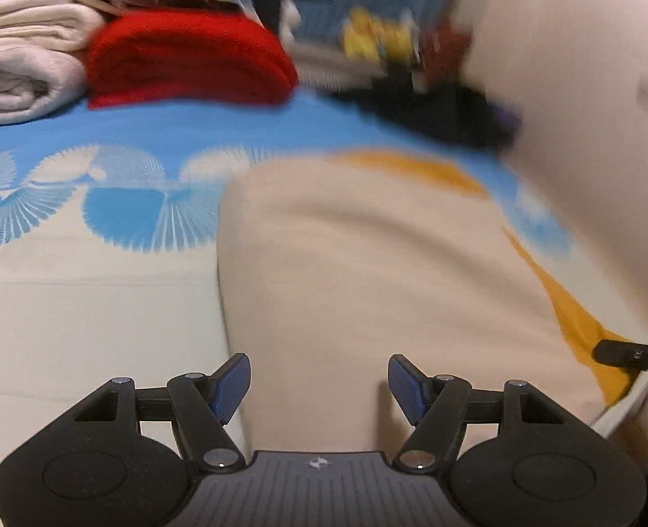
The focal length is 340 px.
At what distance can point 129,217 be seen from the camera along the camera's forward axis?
1.293 feet

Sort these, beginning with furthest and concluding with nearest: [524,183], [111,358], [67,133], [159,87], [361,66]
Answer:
[361,66]
[524,183]
[159,87]
[67,133]
[111,358]

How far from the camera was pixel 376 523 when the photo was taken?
4.1 centimetres

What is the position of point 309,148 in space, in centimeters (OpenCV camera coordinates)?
(-3.0, -24.9, 69.6)

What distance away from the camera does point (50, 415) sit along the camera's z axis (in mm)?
189

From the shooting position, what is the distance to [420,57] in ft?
4.684

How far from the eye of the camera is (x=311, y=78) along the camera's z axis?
4.158ft

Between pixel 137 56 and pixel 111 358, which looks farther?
pixel 137 56

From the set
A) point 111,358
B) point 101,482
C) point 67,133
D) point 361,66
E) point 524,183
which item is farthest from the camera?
point 361,66

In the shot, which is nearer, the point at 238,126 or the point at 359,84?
the point at 238,126

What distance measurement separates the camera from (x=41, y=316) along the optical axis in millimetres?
251

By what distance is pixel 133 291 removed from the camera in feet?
1.024

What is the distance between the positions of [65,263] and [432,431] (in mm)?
412

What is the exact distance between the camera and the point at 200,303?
0.326 m

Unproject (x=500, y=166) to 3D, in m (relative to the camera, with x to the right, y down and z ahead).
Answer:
(0.652, -0.367, 1.075)

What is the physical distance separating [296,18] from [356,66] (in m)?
0.347

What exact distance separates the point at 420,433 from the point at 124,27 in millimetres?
934

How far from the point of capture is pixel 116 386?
82 mm

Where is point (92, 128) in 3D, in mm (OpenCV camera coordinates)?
(-512, -308, 565)

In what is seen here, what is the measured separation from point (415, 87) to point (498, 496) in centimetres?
131.7

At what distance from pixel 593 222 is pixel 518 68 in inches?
34.66

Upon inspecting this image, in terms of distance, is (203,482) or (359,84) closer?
(203,482)

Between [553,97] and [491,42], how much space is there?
0.423 m
